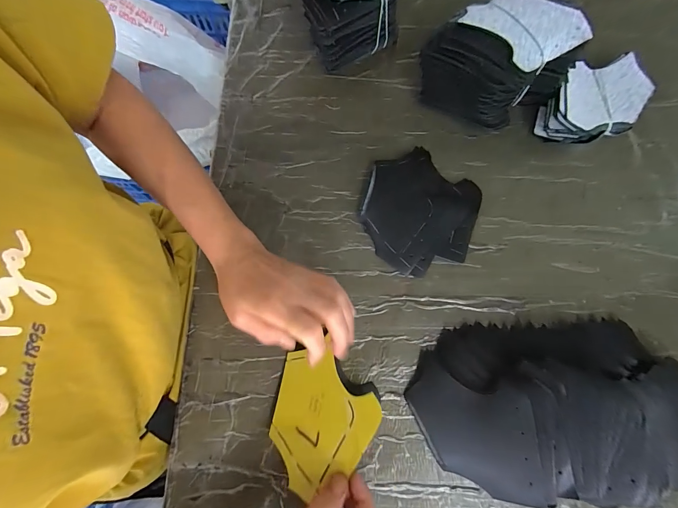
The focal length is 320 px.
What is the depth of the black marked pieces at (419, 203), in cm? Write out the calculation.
Endpoints: (419, 146), (419, 277)
Physical size ≈ 15.5 cm
Apparent size = 277 - 146 = 131 px
Depth = focal length * physical size / apparent size = 320 * 15.5 / 131 = 37.9 cm
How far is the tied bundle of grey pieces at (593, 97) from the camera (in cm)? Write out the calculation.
Endpoints: (538, 109), (654, 89)
Physical size ≈ 14.7 cm
Apparent size = sqrt((654 - 538)^2 + (109 - 89)^2) = 118 px
Depth = focal length * physical size / apparent size = 320 * 14.7 / 118 = 39.9 cm
